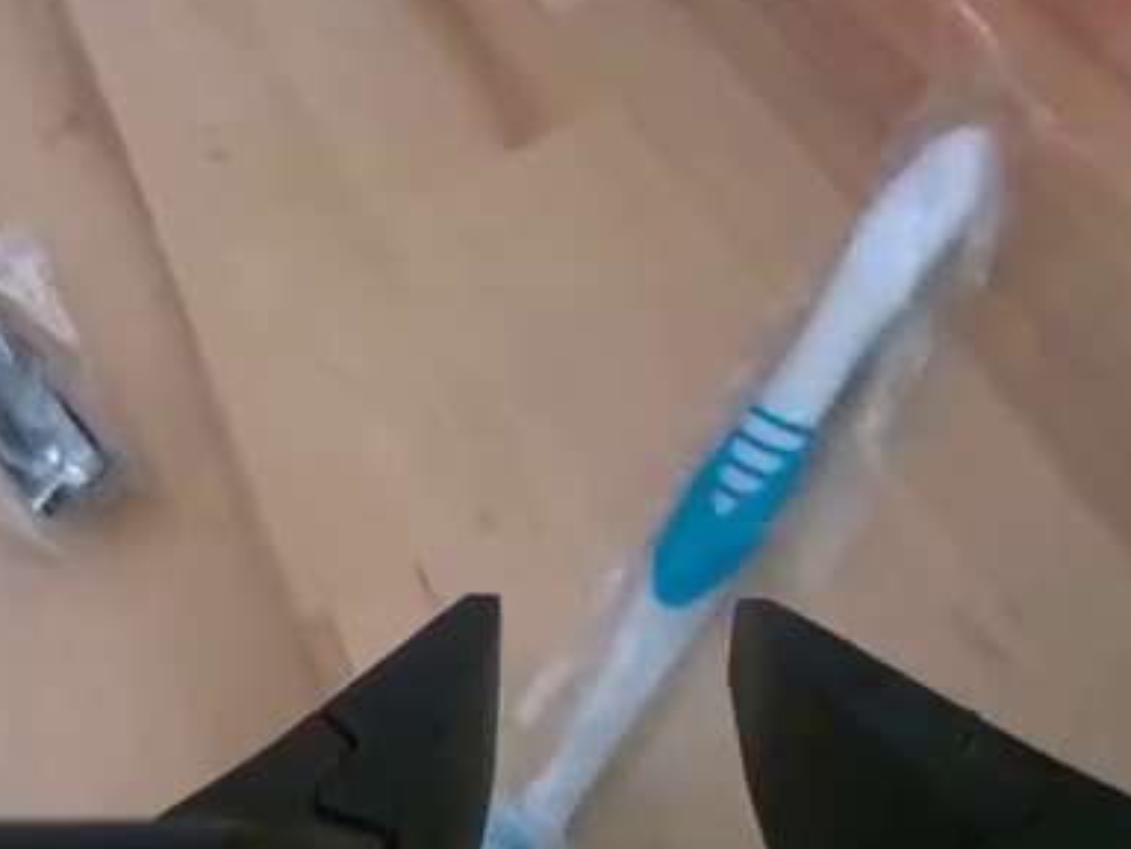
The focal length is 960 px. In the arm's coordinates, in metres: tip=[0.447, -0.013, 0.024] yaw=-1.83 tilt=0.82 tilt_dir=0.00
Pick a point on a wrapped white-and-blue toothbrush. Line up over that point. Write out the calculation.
Wrapped white-and-blue toothbrush: at (764, 479)
Spot straight below the gripper: (674, 686)
Error right in the image ~ 0.016 m
Error up in the image ~ 0.026 m
Image right, in the arm's axes = (cos(yaw), sin(yaw)) = (cos(-1.83), sin(-1.83)) = (-0.256, -0.967)
Image up, in the arm's axes = (-sin(yaw), cos(yaw)) = (0.967, -0.256)
Move = error right * image right + error up * image up = 0.016 * (-0.256, -0.967) + 0.026 * (0.967, -0.256) = (0.021, -0.022) m
Target = tip + move = (0.447, -0.013) + (0.021, -0.022) = (0.468, -0.035) m
Distance to move = sqrt(0.021**2 + (-0.022)**2) = 0.030 m
Lined up to begin with (within 0.02 m)? 0.030 >= 0.02, so no
